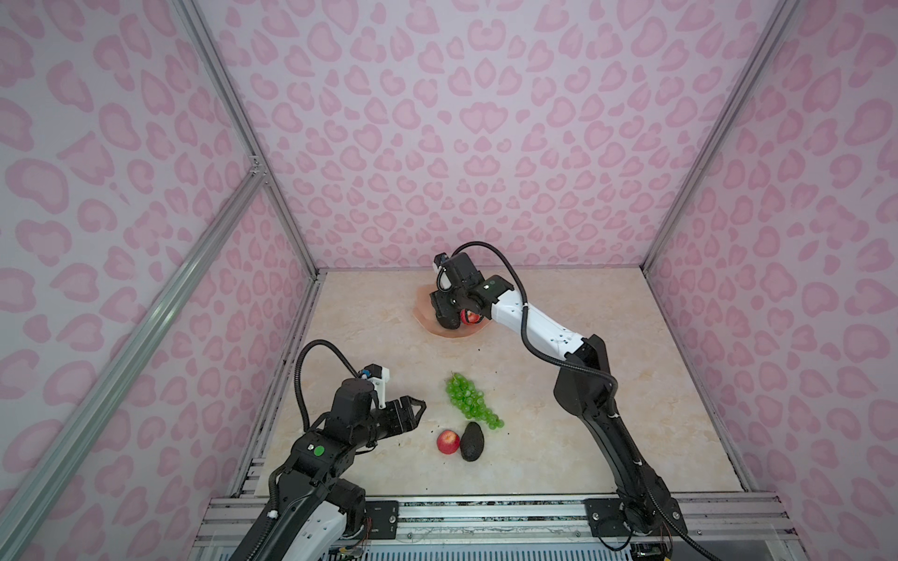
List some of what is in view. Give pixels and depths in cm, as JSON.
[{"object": "dark avocado", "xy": [471, 446], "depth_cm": 80.0}, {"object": "green fake grape bunch", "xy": [460, 390], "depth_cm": 90.7}, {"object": "diagonal aluminium frame bar", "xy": [254, 176], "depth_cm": 90.8}]
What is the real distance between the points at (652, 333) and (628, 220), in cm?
36.2
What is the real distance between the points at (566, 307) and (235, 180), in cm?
98.7
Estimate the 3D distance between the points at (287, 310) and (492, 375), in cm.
69.4
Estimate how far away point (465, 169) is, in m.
0.993
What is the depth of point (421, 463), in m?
0.832
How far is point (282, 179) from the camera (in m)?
1.003
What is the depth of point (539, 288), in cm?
118.1
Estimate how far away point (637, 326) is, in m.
1.070
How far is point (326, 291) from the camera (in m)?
1.195
